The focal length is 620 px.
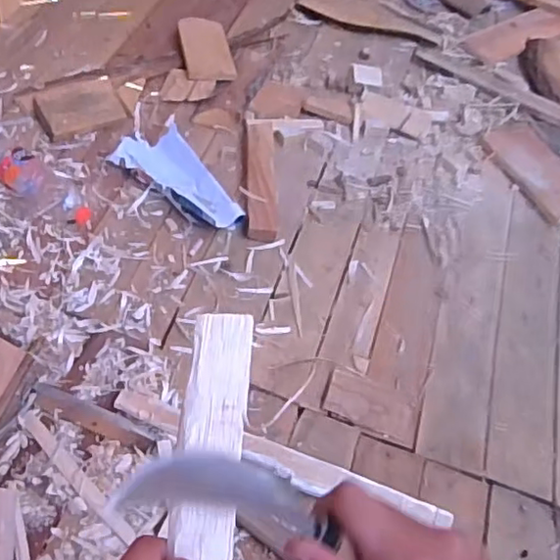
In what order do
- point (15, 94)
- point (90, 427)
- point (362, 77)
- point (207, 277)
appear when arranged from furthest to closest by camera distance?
point (362, 77) → point (15, 94) → point (207, 277) → point (90, 427)

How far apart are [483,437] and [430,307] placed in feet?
0.766

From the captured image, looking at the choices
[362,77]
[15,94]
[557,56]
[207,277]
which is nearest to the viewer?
[207,277]

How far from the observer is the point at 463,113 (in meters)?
1.397

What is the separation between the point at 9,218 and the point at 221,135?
0.441 meters

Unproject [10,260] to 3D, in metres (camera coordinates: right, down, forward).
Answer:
(-0.410, -0.030, 0.885)

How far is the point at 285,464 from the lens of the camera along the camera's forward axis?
2.550ft

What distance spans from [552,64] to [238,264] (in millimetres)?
914

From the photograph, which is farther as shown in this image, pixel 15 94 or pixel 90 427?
pixel 15 94

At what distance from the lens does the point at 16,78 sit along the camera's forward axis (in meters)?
1.176

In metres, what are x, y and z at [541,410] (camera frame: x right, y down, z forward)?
(0.357, 0.195, 0.960)

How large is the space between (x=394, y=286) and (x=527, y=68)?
71.8 cm

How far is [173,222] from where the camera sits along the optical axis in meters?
1.030

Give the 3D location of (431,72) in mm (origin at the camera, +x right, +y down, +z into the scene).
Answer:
(289, -415, 1474)

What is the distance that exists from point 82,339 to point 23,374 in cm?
12.1

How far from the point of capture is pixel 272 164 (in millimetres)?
1158

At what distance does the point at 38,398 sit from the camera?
2.472 feet

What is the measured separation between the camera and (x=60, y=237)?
37.03 inches

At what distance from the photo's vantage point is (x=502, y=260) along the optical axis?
117.1 centimetres

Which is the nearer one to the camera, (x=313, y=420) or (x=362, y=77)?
(x=313, y=420)

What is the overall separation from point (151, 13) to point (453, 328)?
0.938 m

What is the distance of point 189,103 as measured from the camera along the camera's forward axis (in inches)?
48.70

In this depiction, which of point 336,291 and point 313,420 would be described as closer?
point 313,420
